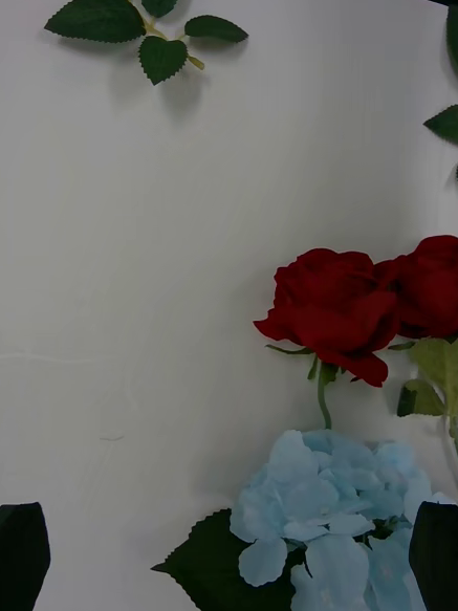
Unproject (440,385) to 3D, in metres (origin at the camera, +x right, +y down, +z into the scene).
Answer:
(0.152, 0.057, 0.292)

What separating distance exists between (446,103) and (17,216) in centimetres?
32.3

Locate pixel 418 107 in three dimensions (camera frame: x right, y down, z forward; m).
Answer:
(0.144, -0.151, 0.312)

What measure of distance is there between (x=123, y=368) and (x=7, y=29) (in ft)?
0.734

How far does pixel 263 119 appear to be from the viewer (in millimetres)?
289

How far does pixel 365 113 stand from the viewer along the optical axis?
30.3 cm

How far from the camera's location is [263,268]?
29.0 cm

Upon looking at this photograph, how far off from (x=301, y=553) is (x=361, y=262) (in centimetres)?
18.3

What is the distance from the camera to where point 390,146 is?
30.8 cm

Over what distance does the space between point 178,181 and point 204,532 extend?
9.18 inches

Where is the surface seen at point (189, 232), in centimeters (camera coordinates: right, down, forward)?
(-2.7, -5.0, 28.0)

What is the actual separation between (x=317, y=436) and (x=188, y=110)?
0.241m

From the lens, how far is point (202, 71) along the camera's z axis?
0.918ft

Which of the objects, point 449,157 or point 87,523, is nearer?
point 87,523

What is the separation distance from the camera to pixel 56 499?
265 mm

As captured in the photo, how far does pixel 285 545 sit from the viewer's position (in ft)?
0.767

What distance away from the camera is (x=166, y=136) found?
276mm

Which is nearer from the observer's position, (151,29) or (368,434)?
(151,29)

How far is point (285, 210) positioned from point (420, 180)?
11.2 centimetres

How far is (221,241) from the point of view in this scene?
28.4 centimetres

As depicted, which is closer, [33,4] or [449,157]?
[33,4]
